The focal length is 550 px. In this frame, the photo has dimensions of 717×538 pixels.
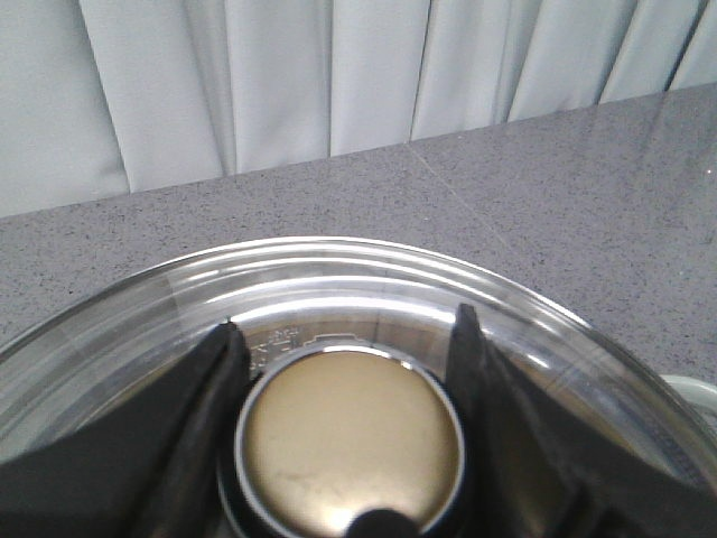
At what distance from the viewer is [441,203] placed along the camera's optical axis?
1.637ft

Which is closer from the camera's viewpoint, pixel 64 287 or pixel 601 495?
pixel 601 495

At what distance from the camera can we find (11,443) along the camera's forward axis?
14.2 centimetres

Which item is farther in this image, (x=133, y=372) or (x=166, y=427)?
(x=133, y=372)

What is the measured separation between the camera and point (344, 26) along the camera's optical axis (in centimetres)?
47.4

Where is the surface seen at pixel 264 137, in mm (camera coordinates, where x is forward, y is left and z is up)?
(511, 88, 99)

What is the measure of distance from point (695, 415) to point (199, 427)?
0.464ft

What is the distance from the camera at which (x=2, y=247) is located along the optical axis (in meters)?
0.421

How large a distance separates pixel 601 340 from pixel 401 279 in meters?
0.068

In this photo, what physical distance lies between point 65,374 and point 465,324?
0.112 metres

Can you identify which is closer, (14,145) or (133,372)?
(133,372)

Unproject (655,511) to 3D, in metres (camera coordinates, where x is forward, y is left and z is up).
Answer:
(0.063, -0.034, -0.031)

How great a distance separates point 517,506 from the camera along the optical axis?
0.267 feet

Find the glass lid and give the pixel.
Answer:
(337, 286)

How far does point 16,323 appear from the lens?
365mm

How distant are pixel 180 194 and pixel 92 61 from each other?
12.7cm

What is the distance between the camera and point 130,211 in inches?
18.27

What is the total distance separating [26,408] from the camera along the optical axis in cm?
14.6

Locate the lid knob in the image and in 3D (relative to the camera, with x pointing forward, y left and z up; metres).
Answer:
(350, 441), at (0.092, 0.002, -0.033)
